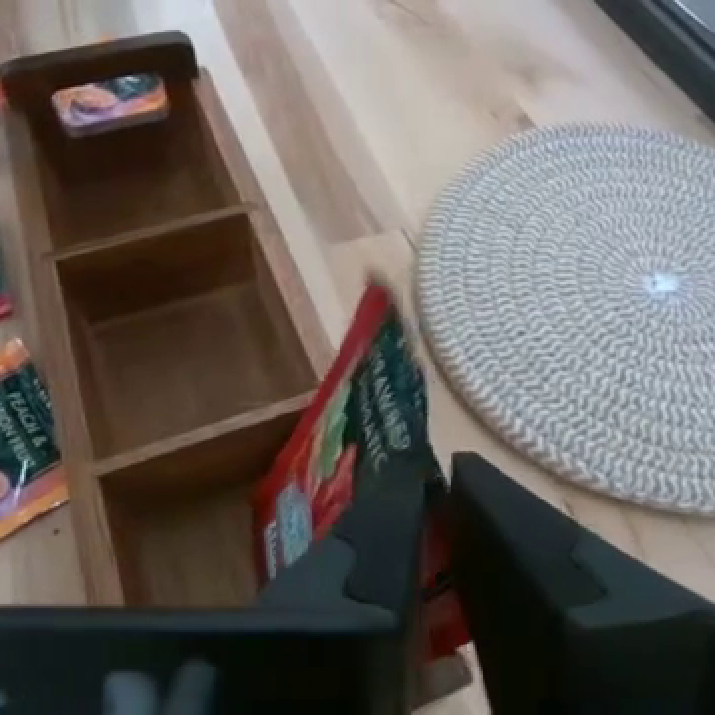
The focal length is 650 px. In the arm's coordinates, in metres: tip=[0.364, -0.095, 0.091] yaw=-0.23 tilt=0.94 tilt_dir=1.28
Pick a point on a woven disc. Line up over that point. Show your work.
Woven disc: at (660, 318)
Going straight down, the gripper lands at: (380, 606)
Offset right in the image ≈ 0.113 m
Offset up in the image ≈ 0.112 m
Image right, in the arm's axes = (cos(yaw), sin(yaw)) = (cos(-0.23), sin(-0.23)) = (0.974, -0.228)
Image up, in the arm's axes = (-sin(yaw), cos(yaw)) = (0.228, 0.974)
Move = offset right × image right + offset up × image up = 0.113 × (0.974, -0.228) + 0.112 × (0.228, 0.974) = (0.136, 0.083) m
Target = tip + move = (0.364, -0.095) + (0.136, 0.083) = (0.500, -0.012) m
Distance to move = √(0.136² + 0.083²) = 0.159 m
Lined up to begin with (within 0.02 m)? 0.159 ≥ 0.02, so no
